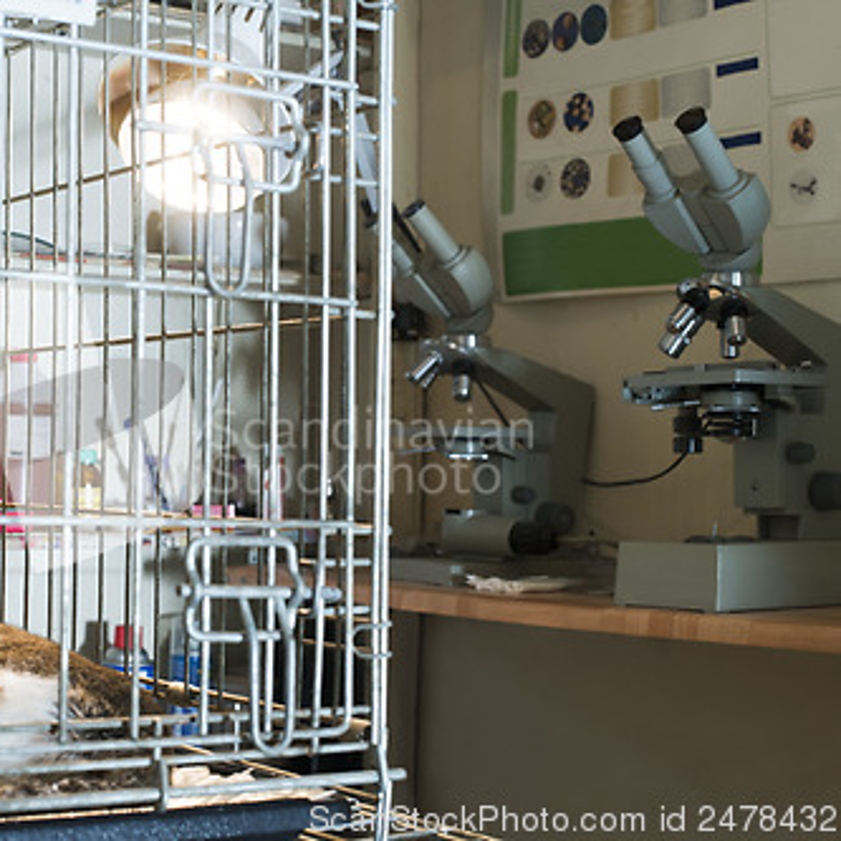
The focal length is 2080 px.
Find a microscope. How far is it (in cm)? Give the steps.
Position in the image: (501, 445)
Edges: (420, 203), (531, 572)
Size in the image = sqrt((531 - 420)^2 + (572 - 203)^2) = 385 px
Physical size: about 42.6 cm
Distance from the camera = focal length * physical size / size in the image = 2080 * 42.6 / 385 = 230.2 cm
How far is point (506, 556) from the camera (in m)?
2.26
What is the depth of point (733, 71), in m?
2.29
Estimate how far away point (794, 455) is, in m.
1.99
